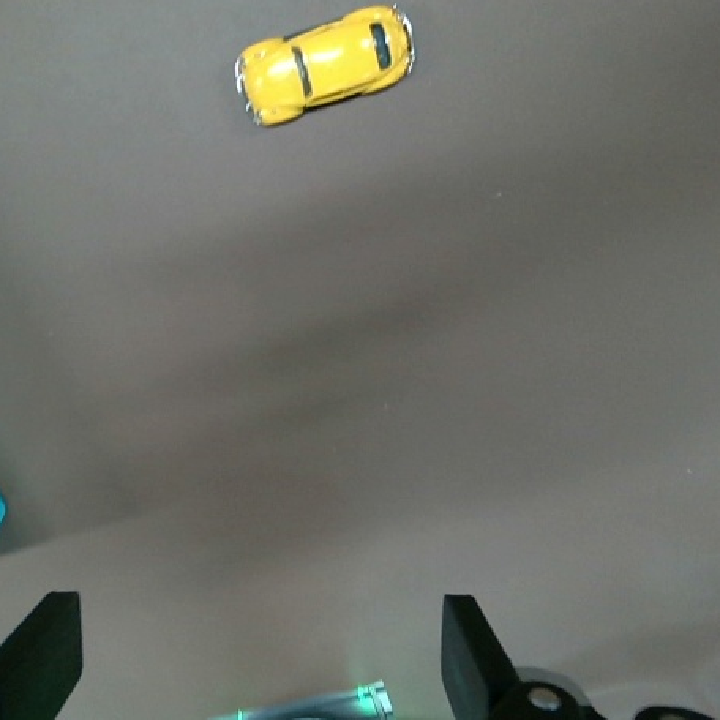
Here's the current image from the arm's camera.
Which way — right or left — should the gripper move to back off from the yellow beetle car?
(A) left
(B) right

A

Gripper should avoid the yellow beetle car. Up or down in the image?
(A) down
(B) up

A

